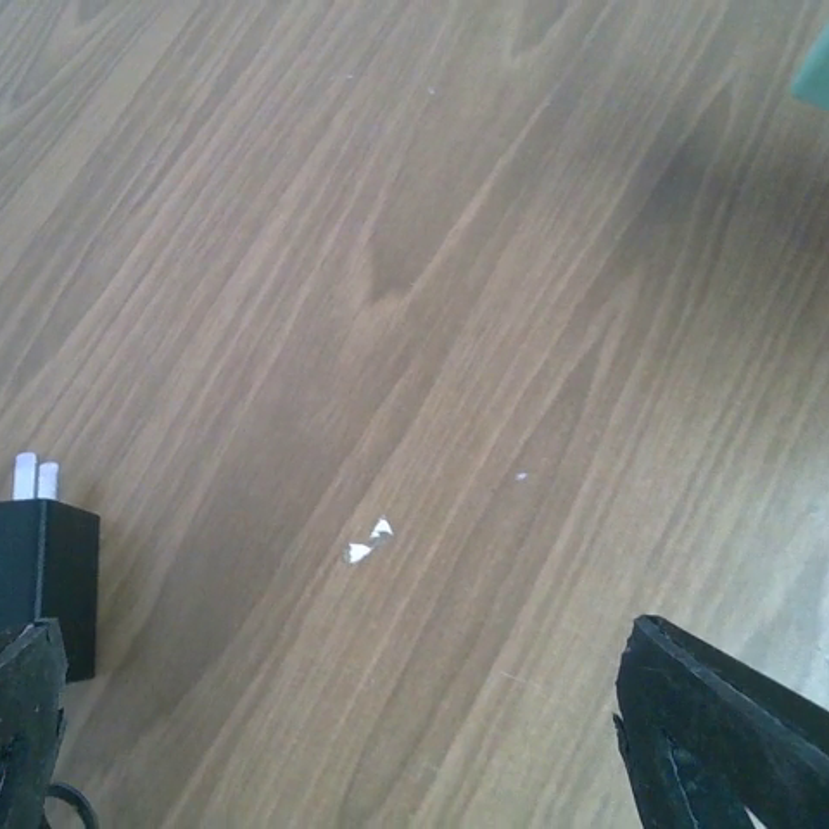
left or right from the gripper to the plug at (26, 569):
left
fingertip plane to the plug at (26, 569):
6.9cm
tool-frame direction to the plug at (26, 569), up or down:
down
